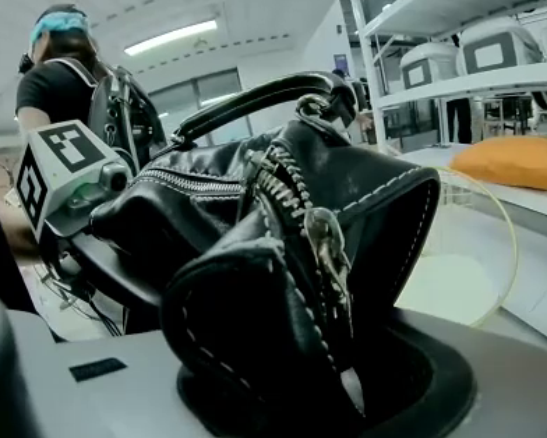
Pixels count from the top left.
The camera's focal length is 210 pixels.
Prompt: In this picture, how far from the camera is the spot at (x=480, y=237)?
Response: roughly 790 mm

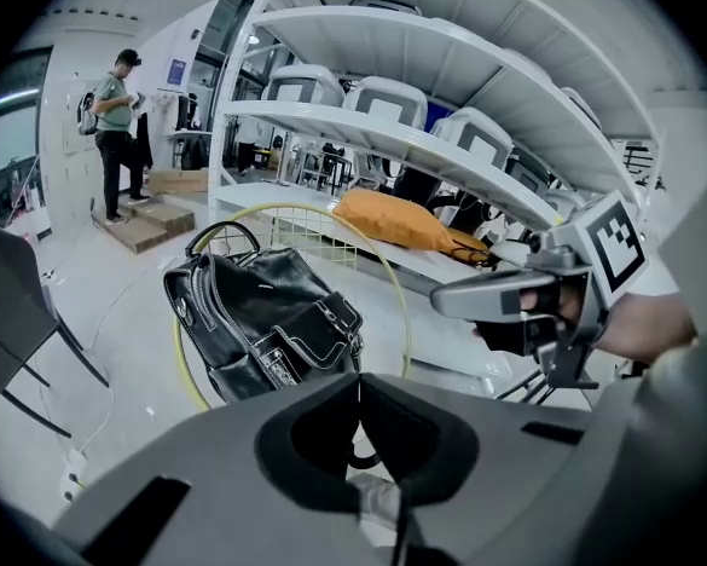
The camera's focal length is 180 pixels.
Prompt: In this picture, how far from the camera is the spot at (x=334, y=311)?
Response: roughly 302 mm

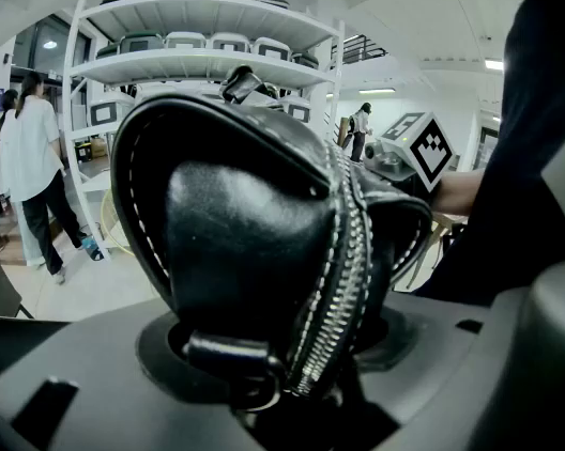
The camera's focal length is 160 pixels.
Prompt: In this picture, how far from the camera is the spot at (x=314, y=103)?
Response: roughly 1325 mm

